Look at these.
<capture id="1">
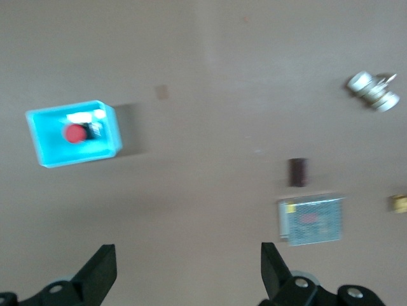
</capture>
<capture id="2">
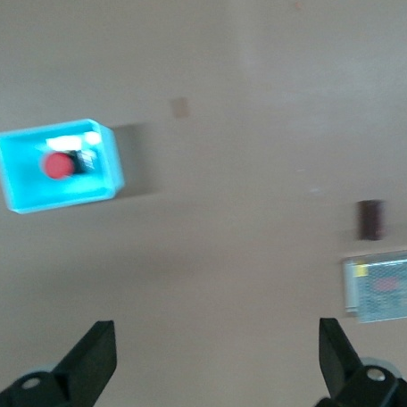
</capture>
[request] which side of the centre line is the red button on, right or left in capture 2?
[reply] left
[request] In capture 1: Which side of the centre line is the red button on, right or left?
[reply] left
